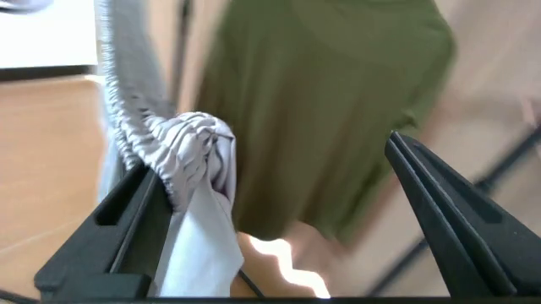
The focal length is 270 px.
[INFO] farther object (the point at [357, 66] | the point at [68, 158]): The point at [68, 158].
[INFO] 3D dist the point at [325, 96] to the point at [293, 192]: 0.223 meters.
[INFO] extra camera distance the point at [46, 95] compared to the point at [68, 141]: 0.205 meters.
